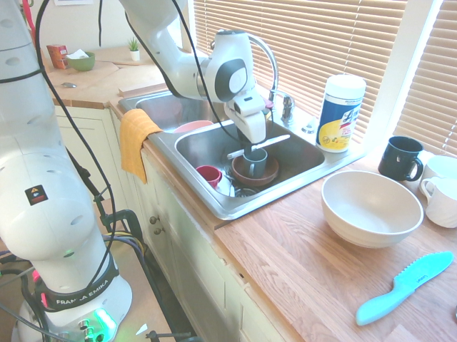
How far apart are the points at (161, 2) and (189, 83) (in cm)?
21.2
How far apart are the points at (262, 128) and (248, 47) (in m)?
0.19
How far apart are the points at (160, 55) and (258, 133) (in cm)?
28.7
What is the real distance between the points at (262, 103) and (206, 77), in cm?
16.1
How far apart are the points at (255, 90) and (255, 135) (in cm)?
11.1
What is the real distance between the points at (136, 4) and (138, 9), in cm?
1.0
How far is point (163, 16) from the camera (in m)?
0.42
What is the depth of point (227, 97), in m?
0.60
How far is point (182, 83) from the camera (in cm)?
61.9
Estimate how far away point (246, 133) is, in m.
0.73
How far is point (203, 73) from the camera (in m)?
0.58
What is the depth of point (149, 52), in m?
0.56
